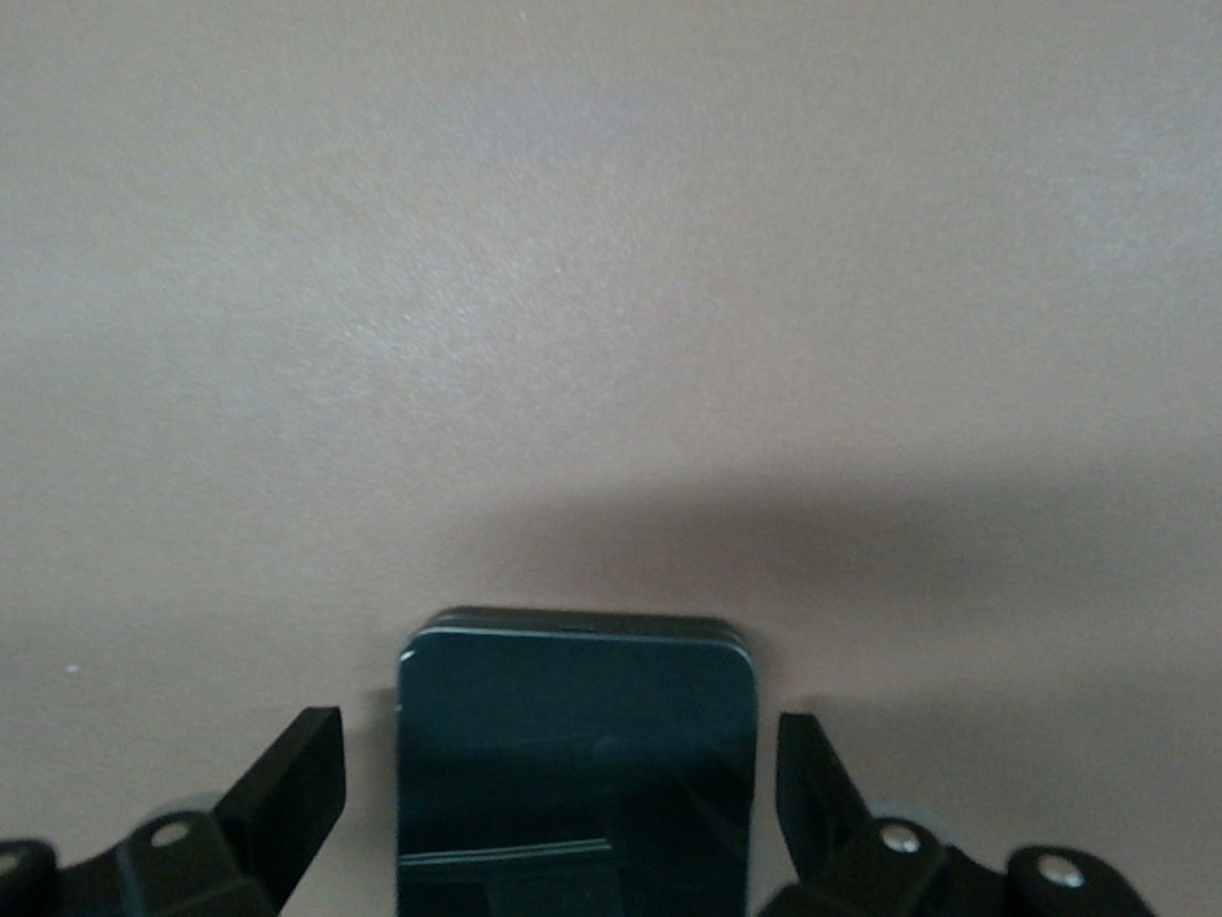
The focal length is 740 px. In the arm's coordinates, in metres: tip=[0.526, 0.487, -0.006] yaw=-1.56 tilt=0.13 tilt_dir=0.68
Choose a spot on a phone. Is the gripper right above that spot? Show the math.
Phone: at (579, 746)
Spot straight below the gripper: (567, 730)
Gap right in the image: about 0.005 m
Gap up in the image: about 0.003 m
Image right, in the arm's axes = (cos(yaw), sin(yaw)) = (cos(-1.56), sin(-1.56)) = (0.011, -1.000)
Image up, in the arm's axes = (-sin(yaw), cos(yaw)) = (1.000, 0.011)
Move = gap right * image right + gap up * image up = 0.005 * (0.011, -1.000) + 0.003 * (1.000, 0.011) = (0.003, -0.005) m
Goal = tip + move = (0.526, 0.487) + (0.003, -0.005) = (0.529, 0.482) m
Distance to move = sqrt(0.003^2 + (-0.005)^2) = 0.006 m
Lined up (within 0.02 m)? 0.006 < 0.02, so yes
